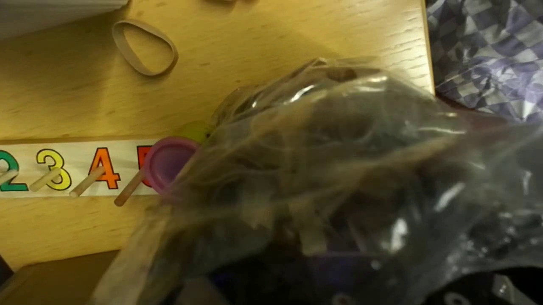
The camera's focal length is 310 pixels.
Query: Calculate the distance from the pink-lidded tub located at 169,165 to the number strip located at 79,164. Round it. Use a full sentence.
Result: The estimated distance from the number strip located at 79,164 to the pink-lidded tub located at 169,165 is 5 inches.
Query: Which is farther away in this picture, pixel 143,115 or the pink-lidded tub located at 169,165? Use a full sentence.
Result: In this photo, of pixel 143,115 and the pink-lidded tub located at 169,165, the more distant one is pixel 143,115.
Query: What's the distance from my viewpoint to pixel 311,36? Round it. Use a full sentence.
Result: The estimated depth of pixel 311,36 from the camera is 9 inches.
Query: For the log: distance between pixel 171,21 and pixel 520,79? Round it. Use a full sentence.
Result: From pixel 171,21 to pixel 520,79 it is 11 inches.
